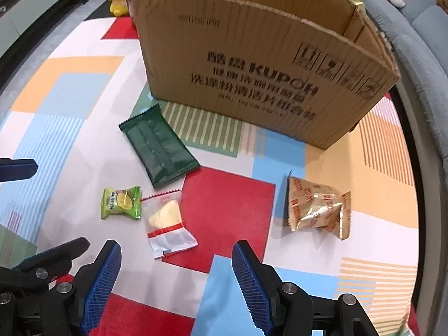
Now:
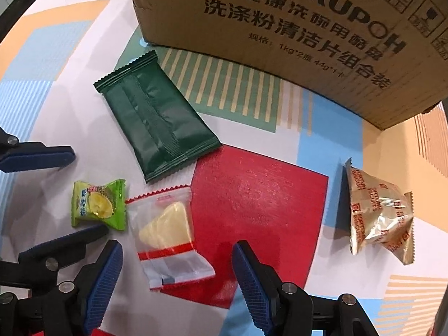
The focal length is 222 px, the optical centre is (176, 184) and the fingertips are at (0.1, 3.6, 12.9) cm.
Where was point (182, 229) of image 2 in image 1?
[176, 217]
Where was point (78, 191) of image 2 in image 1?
[108, 193]
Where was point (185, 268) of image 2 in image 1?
[178, 241]
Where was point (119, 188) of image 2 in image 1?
[136, 191]
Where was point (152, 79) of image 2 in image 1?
[157, 124]
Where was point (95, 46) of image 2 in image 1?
[116, 96]
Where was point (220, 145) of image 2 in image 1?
[199, 166]
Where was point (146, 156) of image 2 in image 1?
[154, 172]
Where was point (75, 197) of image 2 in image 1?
[105, 198]
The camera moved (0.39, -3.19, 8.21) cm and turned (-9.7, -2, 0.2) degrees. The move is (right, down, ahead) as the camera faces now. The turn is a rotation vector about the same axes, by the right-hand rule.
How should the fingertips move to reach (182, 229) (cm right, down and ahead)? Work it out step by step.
In image 1: (176, 217)
Lens distortion: small
Corrected for the turn = (176, 217) rotated by (9.7, 2, -0.2) degrees = (184, 179)
Shift in y = 179 - 229 = -50 px
Pixels from centre = 179 - 184 = -5 px
Depth = (focal length × move down - pixels from centre × move ahead) / shift = (222 × (-3.19) - (-5) × 8.21) / (-50) = (-708.18 - (-41.05)) / (-50) = -667.13 / (-50) = 13.3 cm
Right of the camera = (x - centre x) × depth / focal length = (182 - 176) × 13.3 / 222 = 0.4 cm
Down from the camera = (y - centre y) × depth / focal length = (229 - 184) × 13.3 / 222 = 2.7 cm
Offset = (right, down, depth) - fingertips = (0.4, 2.7, 13.3) - (0.1, 3.6, 12.9) = (0.3, -0.9, 0.4) cm
Is that point where the fingertips would close? maybe
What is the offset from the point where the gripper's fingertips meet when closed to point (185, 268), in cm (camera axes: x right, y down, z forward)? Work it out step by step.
In image 1: (178, 241)
Lens distortion: small
Corrected for the turn = (178, 241) rotated by (9.7, 2, -0.2) degrees = (186, 202)
Shift in y = 202 - 268 = -66 px
Pixels from centre = 202 - 184 = 18 px
Depth = (focal length × move down - pixels from centre × move ahead) / shift = (222 × (-3.19) - 18 × 8.21) / (-66) = (-708.18 - 147.78) / (-66) = -855.96 / (-66) = 13.0 cm
Right of the camera ≈ 0.5 cm
Down from the camera ≈ 5.2 cm
Offset = (right, down, depth) - fingertips = (0.5, 5.2, 13.0) - (0.1, 3.6, 12.9) = (0.4, 1.6, 0.1) cm
Is that point where the fingertips would close? maybe
